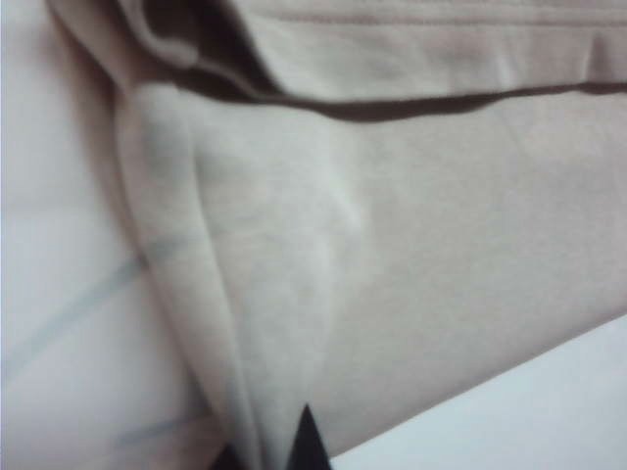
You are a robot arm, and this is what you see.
Query: Checking: how far is point (424, 446) from my camera right now?
Result: 13.7 cm
Query: Point (508, 275) or point (64, 350): which one is nearer the camera?
Result: point (64, 350)
Query: Give the depth of point (409, 164) relative to the camera.
Result: 14.9 cm
Query: Out of point (340, 453) and point (33, 244), which is closer in?
Result: point (33, 244)
Query: At what distance from the camera does point (95, 142) appear?
Result: 10.0 cm
